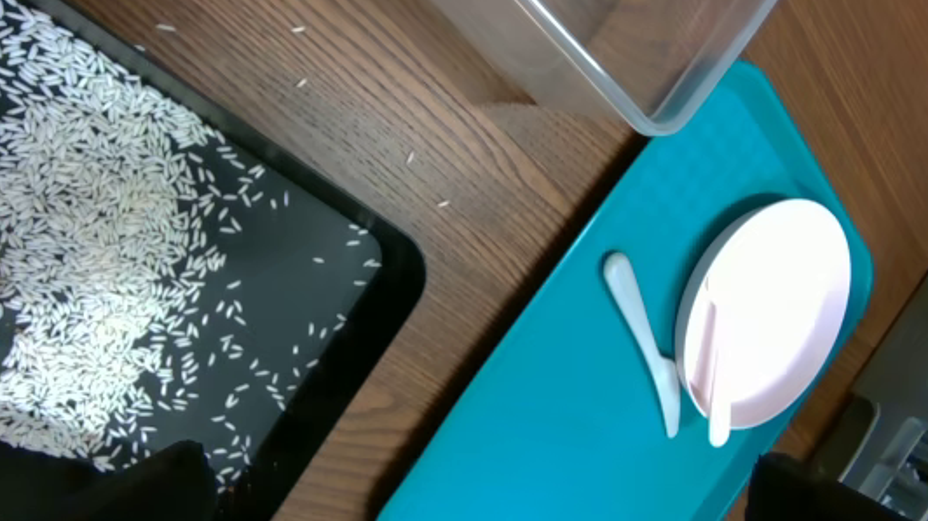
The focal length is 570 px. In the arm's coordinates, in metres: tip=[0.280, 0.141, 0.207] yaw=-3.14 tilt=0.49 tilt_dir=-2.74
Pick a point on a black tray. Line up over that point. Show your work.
Black tray: pixel (0, 481)
Spot straight below the gripper: (287, 233)
Offset right in the image ~ -0.126 m
Offset up in the image ~ -0.093 m
Image right, in the arm's axes = (cos(yaw), sin(yaw)) = (cos(-3.14), sin(-3.14)) = (-1.000, -0.002)
Image up, in the arm's axes = (-sin(yaw), cos(yaw)) = (0.002, -1.000)
Move = offset right * image right + offset up * image up = -0.126 * (-1.000, -0.002) + (-0.093) * (0.002, -1.000) = (0.126, 0.093) m
Target = tip + move = (0.280, 0.141) + (0.126, 0.093) = (0.406, 0.234) m
Length of the move = sqrt(0.126**2 + 0.093**2) = 0.157 m
Already lined up (within 0.02 m)? 0.157 >= 0.02, so no
